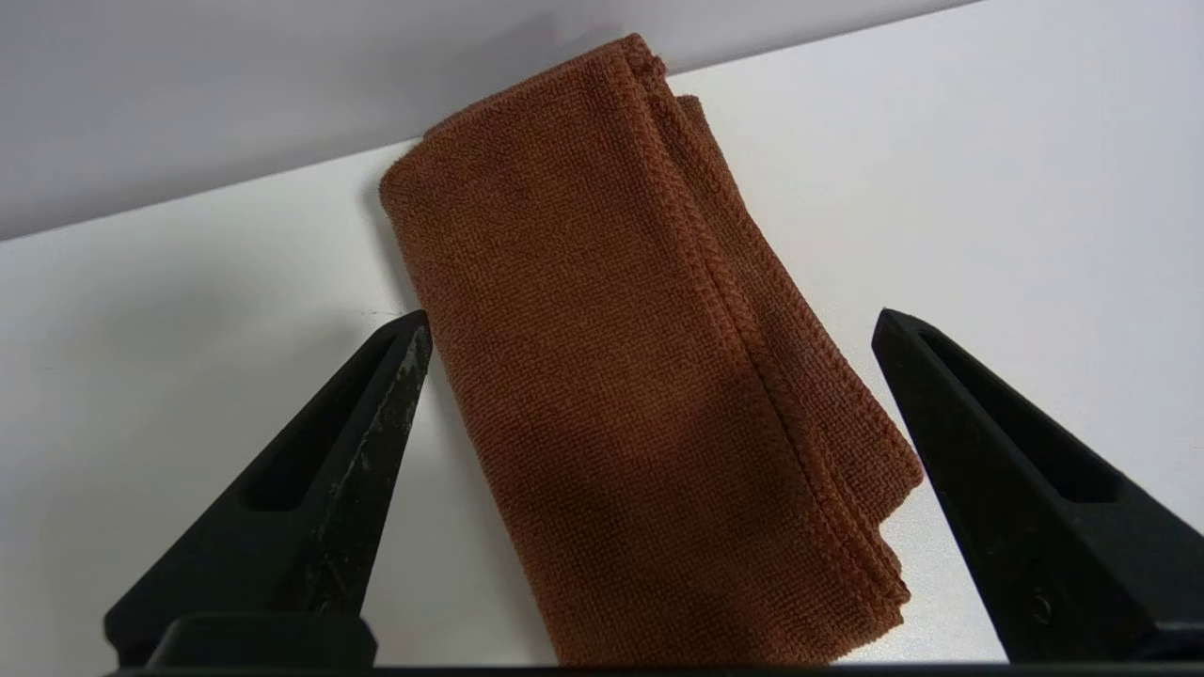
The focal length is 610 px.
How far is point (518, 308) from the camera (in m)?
0.16
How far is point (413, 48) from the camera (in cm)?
16.9
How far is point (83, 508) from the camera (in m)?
0.16
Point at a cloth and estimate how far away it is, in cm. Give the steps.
Pixel: (696, 454)
Endpoints: (477, 450), (814, 314)
Apparent size = √((814 - 477)² + (450 - 314)²) = 363 px
Physical size ≈ 9.3 cm
Distance from the camera = focal length · physical size / apparent size = 610 · 9.3 / 363 = 15.6 cm
